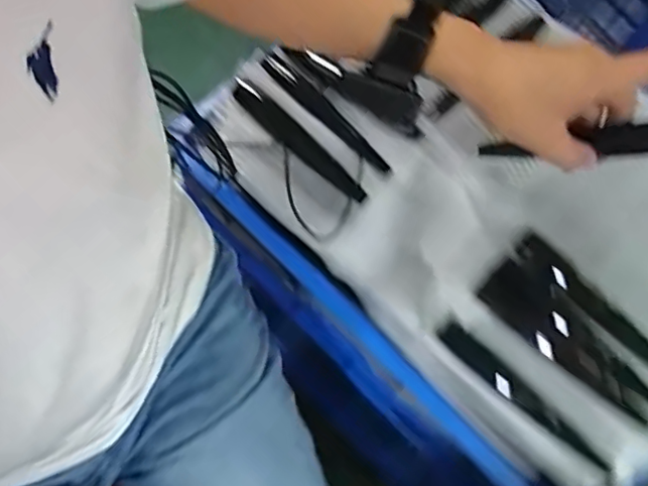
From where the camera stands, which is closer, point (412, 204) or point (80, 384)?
point (80, 384)

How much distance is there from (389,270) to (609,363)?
204 mm

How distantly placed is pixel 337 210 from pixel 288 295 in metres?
0.19

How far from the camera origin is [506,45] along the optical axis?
47.1 cm

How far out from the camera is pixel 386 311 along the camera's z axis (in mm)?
586

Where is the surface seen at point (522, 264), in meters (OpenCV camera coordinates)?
(0.182, 0.020, 0.565)

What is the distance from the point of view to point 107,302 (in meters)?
0.35

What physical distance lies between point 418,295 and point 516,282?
3.68 inches

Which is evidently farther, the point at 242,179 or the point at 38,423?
the point at 242,179

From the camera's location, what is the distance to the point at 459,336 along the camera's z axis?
55.9 centimetres

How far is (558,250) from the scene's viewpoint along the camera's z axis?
1.858ft

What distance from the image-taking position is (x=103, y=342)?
378mm

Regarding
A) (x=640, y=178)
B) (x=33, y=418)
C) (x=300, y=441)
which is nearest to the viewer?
(x=33, y=418)

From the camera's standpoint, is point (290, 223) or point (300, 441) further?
point (290, 223)

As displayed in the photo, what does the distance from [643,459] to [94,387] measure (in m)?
0.44

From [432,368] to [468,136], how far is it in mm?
224

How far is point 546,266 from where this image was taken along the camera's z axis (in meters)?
0.56

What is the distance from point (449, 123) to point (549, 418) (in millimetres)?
281

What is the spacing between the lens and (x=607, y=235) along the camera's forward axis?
571 millimetres

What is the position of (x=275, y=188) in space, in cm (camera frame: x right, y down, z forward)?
(-4.8, -5.5, 60.1)

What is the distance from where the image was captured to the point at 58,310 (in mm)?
323

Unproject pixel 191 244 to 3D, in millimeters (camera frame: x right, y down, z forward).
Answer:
(-120, 1, 548)

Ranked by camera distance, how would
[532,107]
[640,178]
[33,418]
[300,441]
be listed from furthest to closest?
[640,178]
[300,441]
[532,107]
[33,418]
